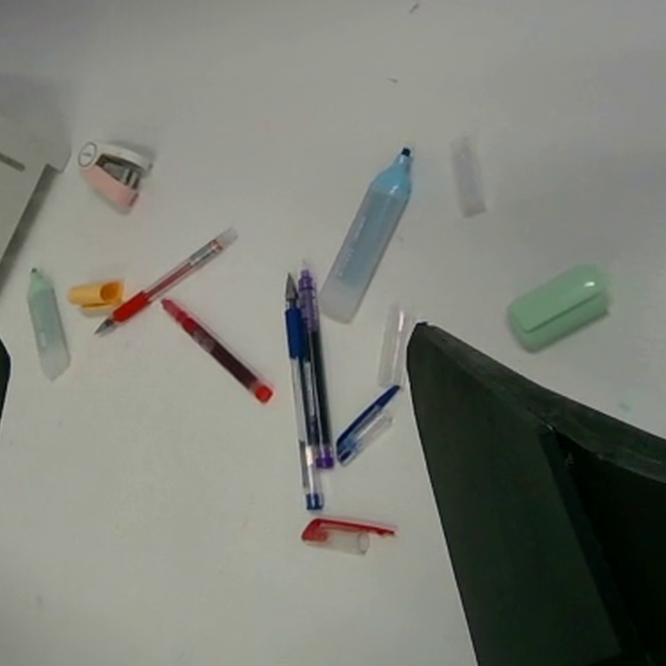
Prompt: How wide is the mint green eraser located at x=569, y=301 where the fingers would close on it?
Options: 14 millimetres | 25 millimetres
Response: 25 millimetres

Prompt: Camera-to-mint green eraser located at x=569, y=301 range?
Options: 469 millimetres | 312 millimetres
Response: 312 millimetres

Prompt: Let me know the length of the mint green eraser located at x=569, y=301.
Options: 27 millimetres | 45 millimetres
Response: 45 millimetres

